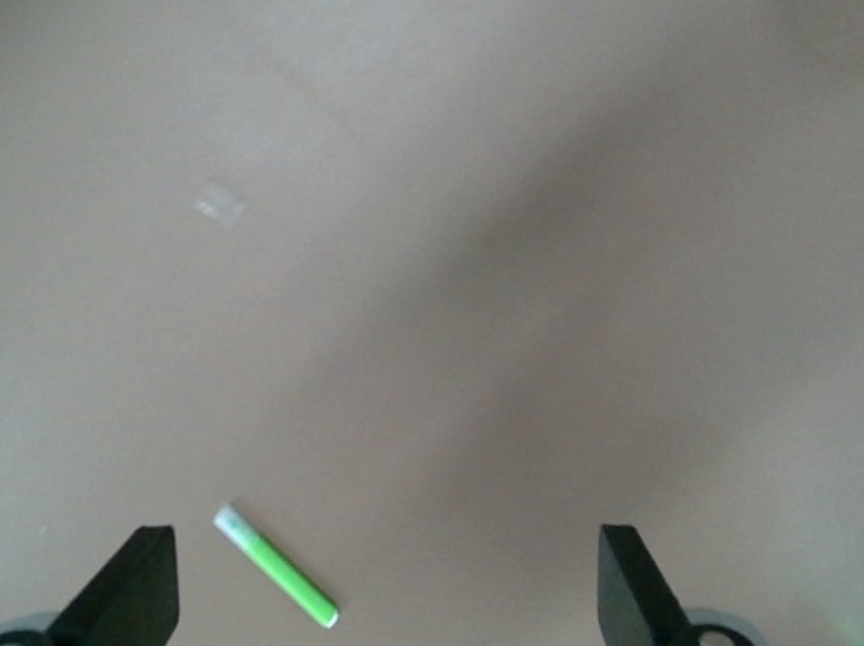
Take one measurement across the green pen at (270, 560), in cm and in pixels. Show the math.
Real size ≈ 13.2 cm
Edges: (218, 511), (335, 621)
Size in pixels = √((335 - 218)² + (621 - 511)²) = 161 px
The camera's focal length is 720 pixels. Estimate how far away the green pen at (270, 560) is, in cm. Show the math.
Depth = focal length · real size / size in pixels = 720 · 13.2 / 161 = 59.0 cm
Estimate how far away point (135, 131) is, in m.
0.475
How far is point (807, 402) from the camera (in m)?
0.538
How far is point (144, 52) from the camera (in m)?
0.462
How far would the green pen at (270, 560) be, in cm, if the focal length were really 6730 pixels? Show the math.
Depth = focal length · real size / size in pixels = 6730 · 13.2 / 161 = 551.8 cm
